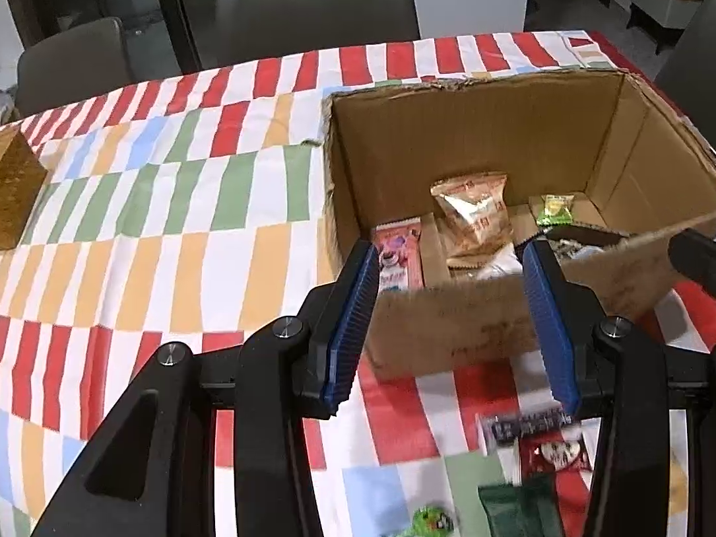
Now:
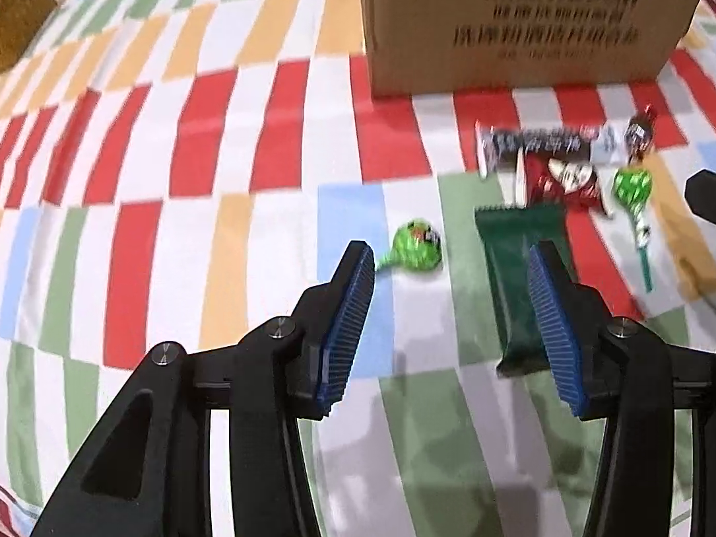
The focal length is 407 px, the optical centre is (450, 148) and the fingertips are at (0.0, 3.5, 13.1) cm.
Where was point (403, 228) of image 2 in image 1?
[419, 514]
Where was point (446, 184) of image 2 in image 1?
[452, 464]
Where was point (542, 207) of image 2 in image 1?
[535, 479]
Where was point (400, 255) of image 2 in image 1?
[419, 536]
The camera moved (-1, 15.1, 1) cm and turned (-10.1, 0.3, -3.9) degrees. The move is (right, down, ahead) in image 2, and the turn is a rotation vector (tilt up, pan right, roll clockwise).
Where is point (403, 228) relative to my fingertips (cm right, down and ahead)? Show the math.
Match in image 1: (419, 514)
Lens distortion: too large to triangulate
Depth ≈ 19.7 cm
Right of the camera = (x - centre x) · depth / focal length = (403 - 450) · 19.7 / 407 = -2.3 cm
Down from the camera = (y - centre y) · depth / focal length = (228 - 148) · 19.7 / 407 = 3.9 cm
Offset = (right, down, depth) - fingertips = (-2.3, 3.9, 19.7) - (0.0, 3.5, 13.1) = (-2.3, 0.4, 6.6) cm
Between the fingers? no
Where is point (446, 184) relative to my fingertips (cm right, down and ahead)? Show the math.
Match in image 1: (452, 464)
Lens distortion: too large to triangulate
Depth ≈ 23.9 cm
Right of the camera = (x - centre x) · depth / focal length = (446 - 450) · 23.9 / 407 = -0.2 cm
Down from the camera = (y - centre y) · depth / focal length = (184 - 148) · 23.9 / 407 = 2.1 cm
Offset = (right, down, depth) - fingertips = (-0.2, 2.1, 23.9) - (0.0, 3.5, 13.1) = (-0.2, -1.4, 10.8) cm
Between the fingers? no
